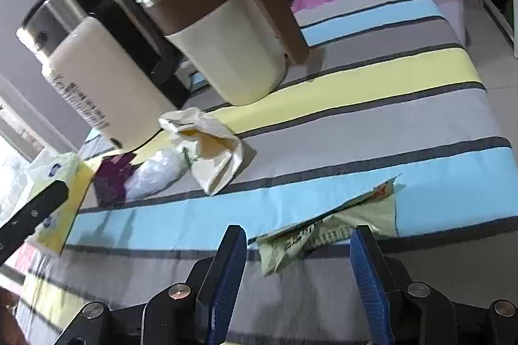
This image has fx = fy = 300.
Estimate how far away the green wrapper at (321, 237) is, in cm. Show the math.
Actual span ~ 7.7 cm
Edge pixels: (261, 264), (394, 206)
Apparent span = sqrt((394 - 261)**2 + (264 - 206)**2) = 145 px
Depth = focal length * actual span / apparent span = 300 * 7.7 / 145 = 15.9 cm
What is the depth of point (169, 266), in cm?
19.5
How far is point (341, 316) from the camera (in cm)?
12.9
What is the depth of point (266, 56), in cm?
24.9
